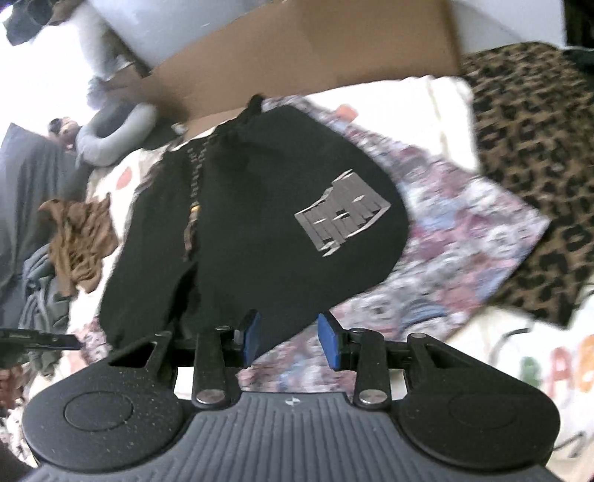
- What's the depth to the patterned cloth seen at column 445, row 237, in cm?
- 22.7cm or so.
- What's the depth to the cardboard seen at column 315, row 55, in cm?
- 41.0cm or so.
- What's the depth to the shorts seen at column 260, row 207, in cm?
- 36.3cm or so.
- What's the depth to the brown garment seen at column 80, row 240, in cm?
- 57.8cm or so.
- What's the depth to the surface at column 375, row 380, in cm?
- 6.4cm or so.
